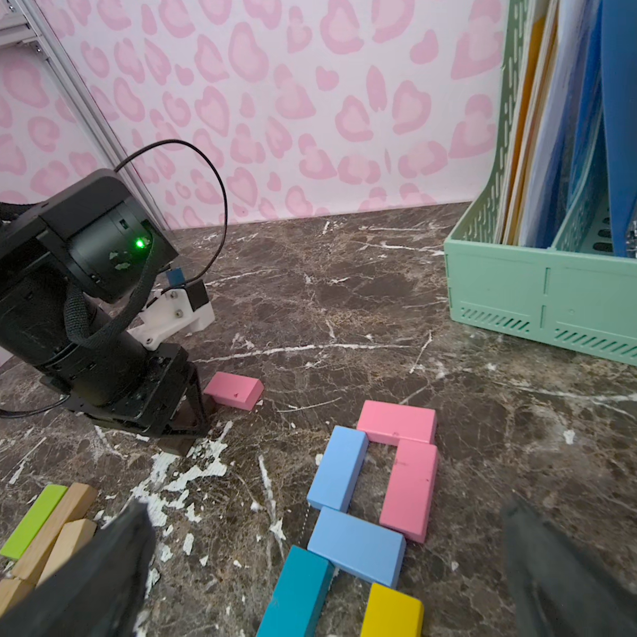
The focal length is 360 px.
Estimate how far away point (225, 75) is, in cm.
58.8
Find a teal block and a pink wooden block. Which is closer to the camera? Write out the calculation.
Teal block: pixel (292, 611), depth ≈ 22.2 cm
Pink wooden block: pixel (235, 390), depth ≈ 37.3 cm
Compare the depths: 22.2 < 37.3
Closer to the camera: teal block
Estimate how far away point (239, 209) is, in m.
0.77
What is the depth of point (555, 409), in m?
0.27
